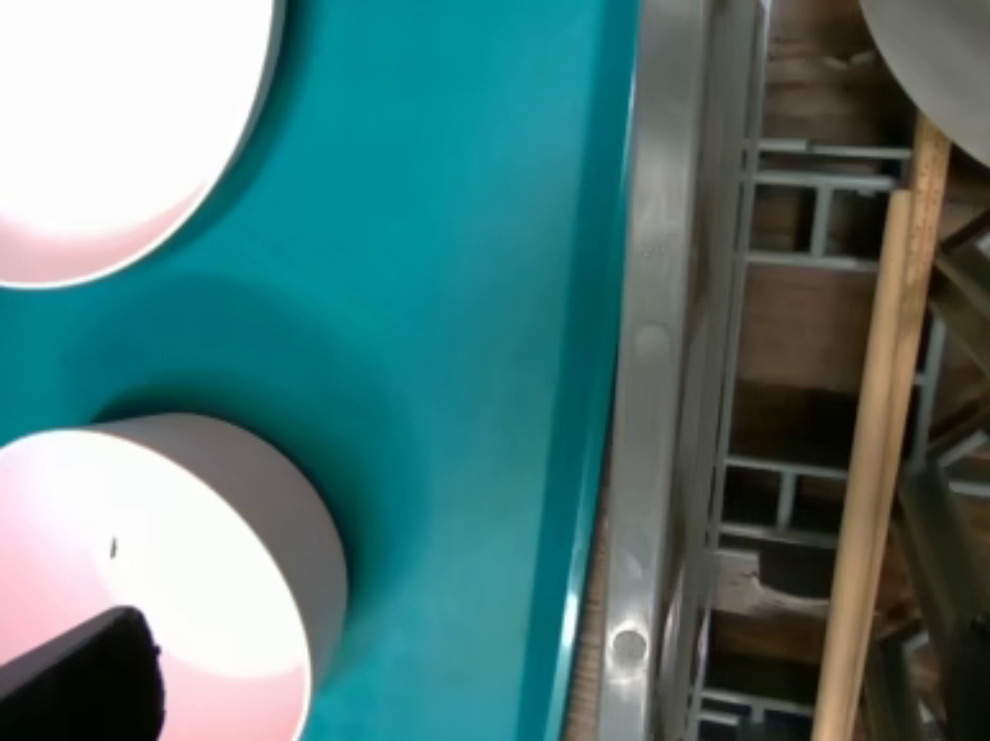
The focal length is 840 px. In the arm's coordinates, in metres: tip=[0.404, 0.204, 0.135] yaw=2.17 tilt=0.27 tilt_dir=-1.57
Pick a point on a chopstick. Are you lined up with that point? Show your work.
Chopstick: at (865, 483)
Going straight down, the gripper lands at: (606, 509)
Gap right in the image: about 0.047 m
Gap up in the image: about -0.019 m (as if seen from straight overhead; perspective puts the point's pixel above the landing spot)
Image right, in the arm's axes = (cos(yaw), sin(yaw)) = (cos(2.17), sin(2.17)) = (-0.564, 0.826)
Image up, in the arm's axes = (-sin(yaw), cos(yaw)) = (-0.826, -0.564)
Move = gap right * image right + gap up * image up = 0.047 * (-0.564, 0.826) + (-0.019) * (-0.826, -0.564) = (-0.011, 0.050) m
New position = tip + move = (0.404, 0.204) + (-0.011, 0.050) = (0.393, 0.254) m
Distance to move = sqrt((-0.011)^2 + 0.050^2) = 0.051 m
Lined up (within 0.02 m)? 0.051 >= 0.02, so no
